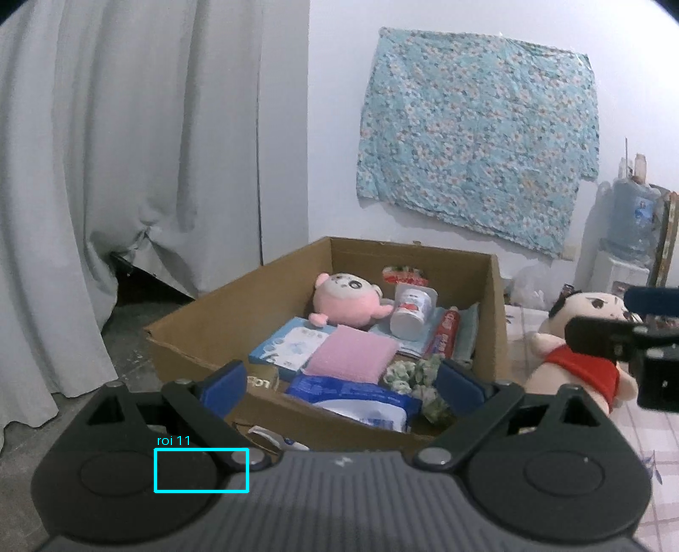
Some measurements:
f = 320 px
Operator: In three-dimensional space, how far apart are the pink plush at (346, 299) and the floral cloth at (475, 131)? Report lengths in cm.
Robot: 146.6 cm
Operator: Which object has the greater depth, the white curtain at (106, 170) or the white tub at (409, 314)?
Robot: the white curtain
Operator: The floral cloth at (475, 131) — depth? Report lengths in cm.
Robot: 143.3 cm
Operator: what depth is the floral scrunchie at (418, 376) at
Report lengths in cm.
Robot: 32.7 cm
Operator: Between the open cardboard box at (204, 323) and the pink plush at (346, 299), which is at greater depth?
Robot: the pink plush
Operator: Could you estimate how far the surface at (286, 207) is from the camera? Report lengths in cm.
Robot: 138.4 cm
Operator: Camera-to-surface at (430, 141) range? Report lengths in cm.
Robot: 154.0 cm
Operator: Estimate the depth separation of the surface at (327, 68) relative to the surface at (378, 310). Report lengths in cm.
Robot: 76.7 cm
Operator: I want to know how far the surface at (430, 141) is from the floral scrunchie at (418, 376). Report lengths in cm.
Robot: 154.7 cm
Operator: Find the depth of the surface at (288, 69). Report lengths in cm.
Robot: 114.4 cm
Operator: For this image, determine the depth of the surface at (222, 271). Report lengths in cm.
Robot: 136.4 cm
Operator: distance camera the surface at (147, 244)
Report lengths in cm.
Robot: 118.1 cm
